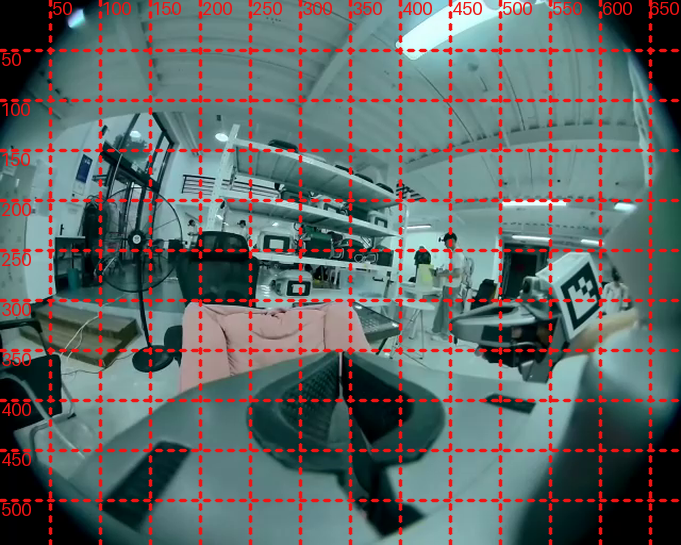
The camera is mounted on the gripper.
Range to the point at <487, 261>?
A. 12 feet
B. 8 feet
A
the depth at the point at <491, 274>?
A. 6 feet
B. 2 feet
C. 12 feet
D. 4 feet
C
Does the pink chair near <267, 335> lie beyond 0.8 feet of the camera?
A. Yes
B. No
A
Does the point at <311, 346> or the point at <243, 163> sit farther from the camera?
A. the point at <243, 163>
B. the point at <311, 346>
A
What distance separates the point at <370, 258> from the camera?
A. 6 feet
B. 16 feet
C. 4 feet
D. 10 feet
A
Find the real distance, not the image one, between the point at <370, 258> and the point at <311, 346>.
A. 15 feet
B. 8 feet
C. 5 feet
C
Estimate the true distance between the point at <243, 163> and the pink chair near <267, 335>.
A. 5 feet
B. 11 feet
A
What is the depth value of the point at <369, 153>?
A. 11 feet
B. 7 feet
B
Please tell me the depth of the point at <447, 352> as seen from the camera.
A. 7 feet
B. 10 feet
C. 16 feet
A
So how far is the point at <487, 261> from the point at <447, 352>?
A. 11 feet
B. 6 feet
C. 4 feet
A
